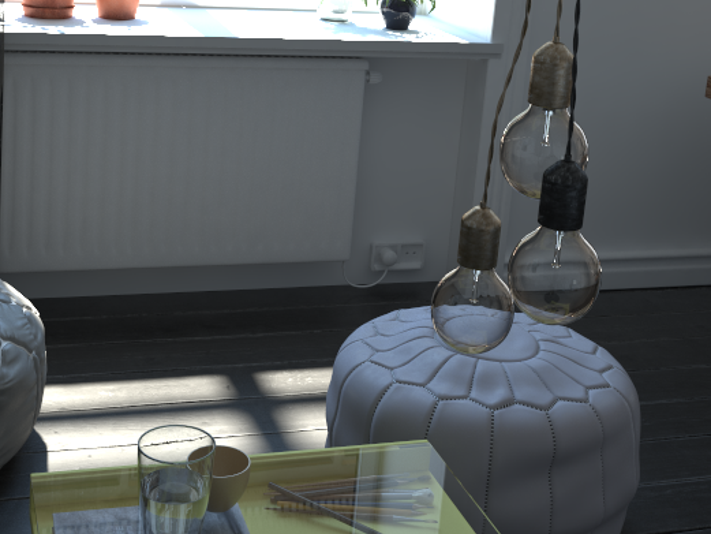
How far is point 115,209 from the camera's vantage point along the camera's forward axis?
323 cm

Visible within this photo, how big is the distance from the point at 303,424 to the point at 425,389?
0.66m

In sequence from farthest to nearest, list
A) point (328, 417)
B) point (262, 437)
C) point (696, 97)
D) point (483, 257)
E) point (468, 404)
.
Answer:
point (696, 97) → point (262, 437) → point (328, 417) → point (468, 404) → point (483, 257)

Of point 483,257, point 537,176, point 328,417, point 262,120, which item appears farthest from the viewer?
point 262,120

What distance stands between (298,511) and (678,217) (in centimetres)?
722

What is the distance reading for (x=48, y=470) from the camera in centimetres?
251

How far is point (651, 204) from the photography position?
3.76 m

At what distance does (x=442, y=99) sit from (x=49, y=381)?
140cm

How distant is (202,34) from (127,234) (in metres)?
0.58

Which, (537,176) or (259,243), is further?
(259,243)

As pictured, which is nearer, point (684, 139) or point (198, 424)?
point (198, 424)

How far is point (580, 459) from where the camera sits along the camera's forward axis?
218 cm

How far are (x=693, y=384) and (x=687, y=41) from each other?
106 cm

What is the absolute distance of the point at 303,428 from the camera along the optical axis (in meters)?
2.78

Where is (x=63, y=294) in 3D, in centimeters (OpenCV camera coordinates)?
(-81, 7, 336)

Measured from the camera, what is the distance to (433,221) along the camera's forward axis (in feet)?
12.0

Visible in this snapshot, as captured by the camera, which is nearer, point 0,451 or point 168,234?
point 0,451

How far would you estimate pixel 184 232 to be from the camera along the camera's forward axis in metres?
3.32

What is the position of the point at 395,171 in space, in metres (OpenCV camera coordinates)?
(0.12, -0.28, 3.56)

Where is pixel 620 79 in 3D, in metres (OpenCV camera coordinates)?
(0.79, -0.56, 3.57)

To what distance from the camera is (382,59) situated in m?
3.42

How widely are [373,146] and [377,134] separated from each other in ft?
0.13

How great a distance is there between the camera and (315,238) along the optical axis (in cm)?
345
